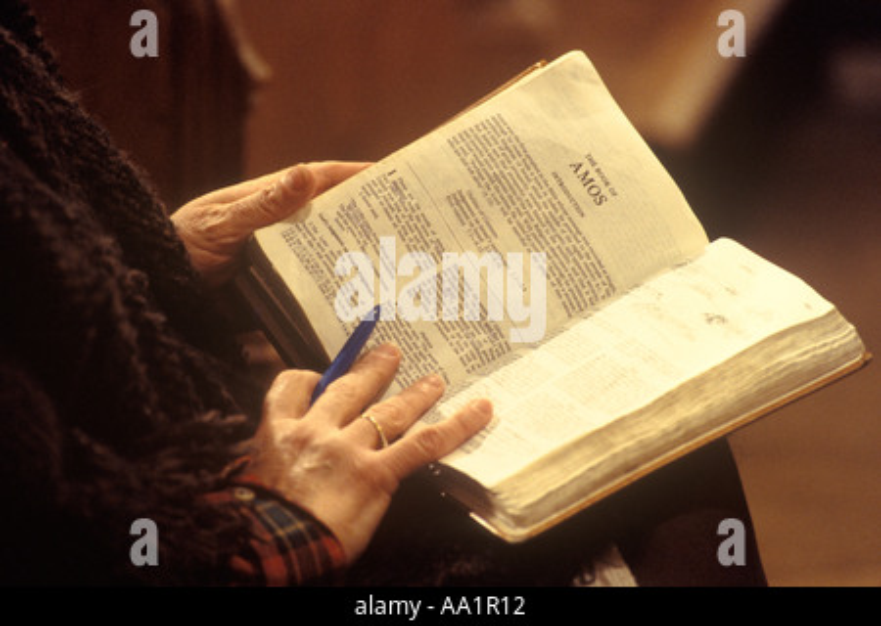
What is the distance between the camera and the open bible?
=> 744 millimeters
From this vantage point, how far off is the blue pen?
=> 732 millimeters
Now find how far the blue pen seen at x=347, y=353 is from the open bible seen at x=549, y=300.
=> 121 millimeters
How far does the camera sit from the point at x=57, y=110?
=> 731 millimeters
